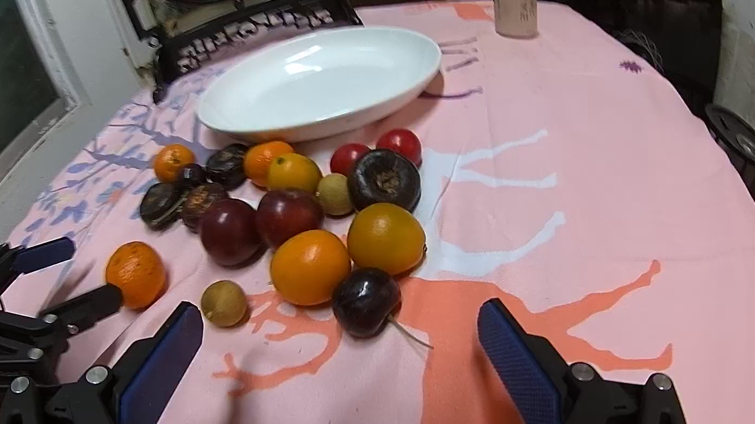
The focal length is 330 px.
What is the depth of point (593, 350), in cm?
10.5
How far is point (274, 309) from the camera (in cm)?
16.8
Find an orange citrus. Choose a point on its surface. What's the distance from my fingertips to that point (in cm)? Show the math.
Where the fingertips would meet: at (345, 299), depth ≈ 12.9 cm
Orange citrus: at (312, 261), depth ≈ 15.0 cm
Forward = object depth - fingertip depth = 15.0 - 12.9 = 2.1 cm
Right of the fingertips ≈ -1.5 cm
Down from the fingertips ≈ -1.2 cm
Distance = √(forward² + right² + down²) = √(2.1² + (-1.5)² + (-1.2)²) = 2.8 cm
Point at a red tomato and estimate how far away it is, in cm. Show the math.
Location: (404, 142)
Opposite edges: (383, 135), (421, 152)
Apparent size = √((421 - 383)² + (152 - 135)²) = 42 px
Physical size ≈ 2.8 cm
Distance = focal length × physical size / apparent size = 330 × 2.8 / 42 = 22.0 cm
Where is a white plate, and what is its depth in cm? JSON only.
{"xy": [330, 82], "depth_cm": 34.5}
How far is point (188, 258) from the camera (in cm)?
20.9
